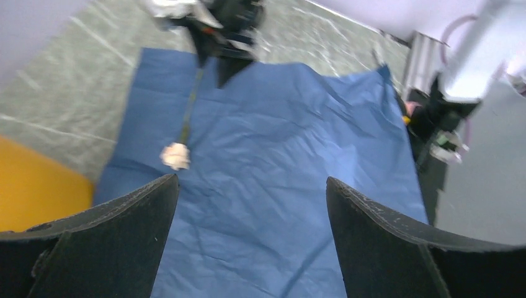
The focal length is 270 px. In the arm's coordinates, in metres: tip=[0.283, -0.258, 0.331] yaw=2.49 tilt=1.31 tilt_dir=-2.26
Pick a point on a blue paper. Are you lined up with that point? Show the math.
Blue paper: pixel (294, 127)
Spot straight below the gripper: (231, 238)
Offset right in the image ≈ 0.111 m
Offset up in the image ≈ 0.211 m
Image right, in the arm's axes = (cos(yaw), sin(yaw)) = (cos(2.49), sin(2.49)) = (-0.795, 0.606)
Image up, in the arm's axes = (-sin(yaw), cos(yaw)) = (-0.606, -0.795)
Move = offset right * image right + offset up * image up = 0.111 * (-0.795, 0.606) + 0.211 * (-0.606, -0.795) = (-0.216, -0.100) m
New position = tip + move = (0.283, -0.258) + (-0.216, -0.100) = (0.067, -0.358) m
Length of the move = sqrt((-0.216)^2 + (-0.100)^2) = 0.238 m
Lined up (within 0.02 m)? 0.238 >= 0.02, so no
